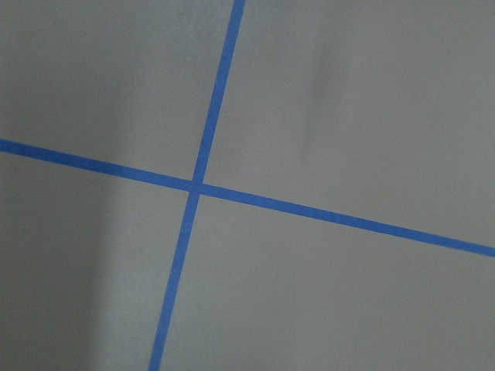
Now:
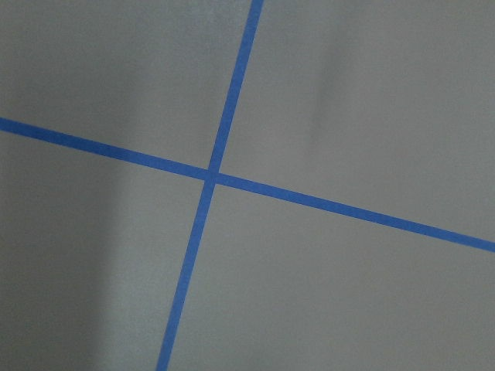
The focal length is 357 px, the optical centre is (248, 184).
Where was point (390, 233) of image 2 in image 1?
[373, 237]
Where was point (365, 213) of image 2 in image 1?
[348, 219]
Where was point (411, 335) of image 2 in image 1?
[398, 337]
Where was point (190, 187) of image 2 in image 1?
[175, 198]
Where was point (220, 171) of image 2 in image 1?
[204, 182]
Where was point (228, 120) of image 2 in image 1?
[210, 132]
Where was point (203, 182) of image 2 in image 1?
[187, 193]
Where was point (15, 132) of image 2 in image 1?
[1, 150]
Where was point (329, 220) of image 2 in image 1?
[313, 227]
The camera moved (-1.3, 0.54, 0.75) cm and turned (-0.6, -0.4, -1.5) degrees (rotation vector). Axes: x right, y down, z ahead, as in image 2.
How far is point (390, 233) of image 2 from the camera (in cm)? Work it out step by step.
Match in image 1: (373, 237)
Lens distortion: small
Corrected for the turn = (373, 237) rotated by (0.6, 0.4, 1.5) degrees = (374, 237)
Disparity in x = 374 - 390 = -16 px
Pixels from centre = 374 - 248 = 126 px
Depth = (focal length * move right - pixels from centre * move ahead) / disparity = (357 * (-1.3) - 126 * 0.75) / (-16) = (-464.1 - 94.5) / (-16) = -558.6 / (-16) = 34.9 cm
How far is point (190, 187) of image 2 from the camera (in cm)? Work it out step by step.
Match in image 1: (175, 198)
Lens distortion: small
Corrected for the turn = (175, 198) rotated by (0.6, 0.4, 1.5) degrees = (177, 192)
Disparity in x = 177 - 190 = -13 px
Pixels from centre = 177 - 248 = -71 px
Depth = (focal length * move right - pixels from centre * move ahead) / disparity = (357 * (-1.3) - (-71) * 0.75) / (-13) = (-464.1 - (-53.25)) / (-13) = -410.85 / (-13) = 31.6 cm
